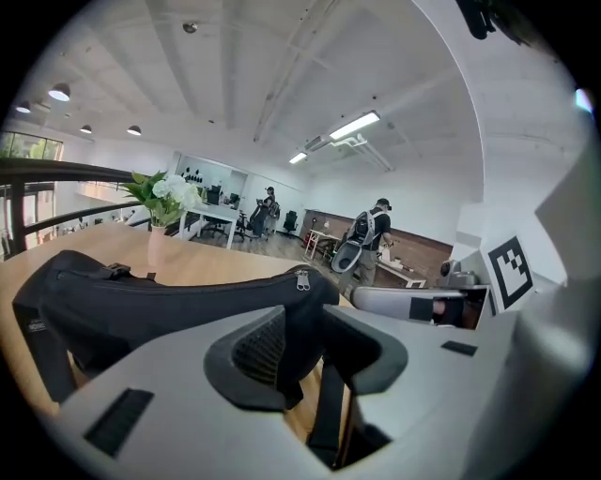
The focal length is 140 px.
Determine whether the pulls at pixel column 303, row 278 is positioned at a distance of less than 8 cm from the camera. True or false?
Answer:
False
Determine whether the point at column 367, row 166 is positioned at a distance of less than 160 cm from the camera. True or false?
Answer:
False
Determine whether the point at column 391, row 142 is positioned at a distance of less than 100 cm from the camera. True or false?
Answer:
False
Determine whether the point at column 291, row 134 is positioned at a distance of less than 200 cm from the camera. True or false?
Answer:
False
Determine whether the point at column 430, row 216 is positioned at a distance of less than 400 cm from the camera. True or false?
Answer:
True
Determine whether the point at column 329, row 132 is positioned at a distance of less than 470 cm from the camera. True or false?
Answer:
True
